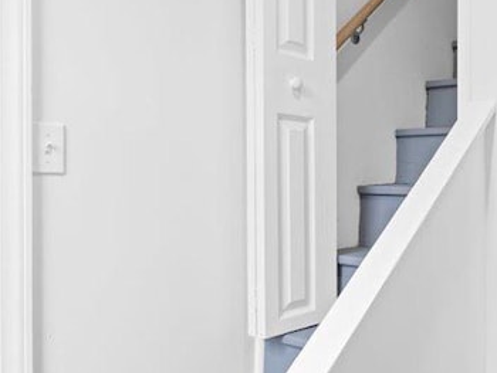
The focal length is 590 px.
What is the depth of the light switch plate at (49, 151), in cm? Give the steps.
Endpoints: (49, 122), (49, 175)
Physical size ≈ 13.5 cm
Apparent size = 175 - 122 = 53 px
Depth = focal length × physical size / apparent size = 590 × 13.5 / 53 = 150.3 cm
